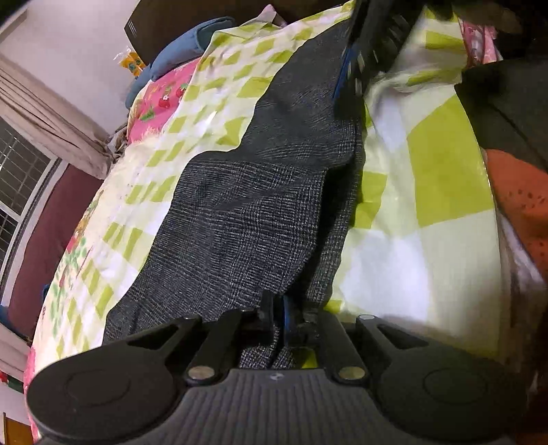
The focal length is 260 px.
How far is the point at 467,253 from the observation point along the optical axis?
0.087 metres

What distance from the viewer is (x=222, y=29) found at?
2.082 ft

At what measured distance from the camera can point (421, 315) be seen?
10.8cm

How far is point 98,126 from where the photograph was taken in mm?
1767

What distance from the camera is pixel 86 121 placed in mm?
1668

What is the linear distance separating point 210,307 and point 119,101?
2.455 meters

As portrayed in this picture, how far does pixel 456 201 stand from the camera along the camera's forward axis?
0.094 m

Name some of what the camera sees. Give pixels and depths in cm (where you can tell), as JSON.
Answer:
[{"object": "orange sleeve", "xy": [521, 205]}, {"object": "green-and-white checked bedspread", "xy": [439, 178], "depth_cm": 10.5}, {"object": "blue pillow", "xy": [185, 47], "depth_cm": 65.3}, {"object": "dark grey checked pants", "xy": [246, 219]}, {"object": "curtained window", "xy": [20, 171]}]

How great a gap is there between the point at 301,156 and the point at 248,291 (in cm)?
12.8

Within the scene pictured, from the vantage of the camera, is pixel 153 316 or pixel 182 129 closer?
pixel 153 316

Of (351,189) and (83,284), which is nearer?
(351,189)

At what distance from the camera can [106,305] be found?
0.324 m

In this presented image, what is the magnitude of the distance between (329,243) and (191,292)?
0.115 meters

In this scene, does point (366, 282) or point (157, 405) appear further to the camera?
point (366, 282)

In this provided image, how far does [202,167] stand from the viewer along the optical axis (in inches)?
9.83

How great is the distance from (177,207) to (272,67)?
337 millimetres

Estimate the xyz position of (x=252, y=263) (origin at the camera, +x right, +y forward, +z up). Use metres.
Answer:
(-0.015, 0.170, -0.027)

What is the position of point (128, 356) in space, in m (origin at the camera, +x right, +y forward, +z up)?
(-0.043, 0.059, -0.039)
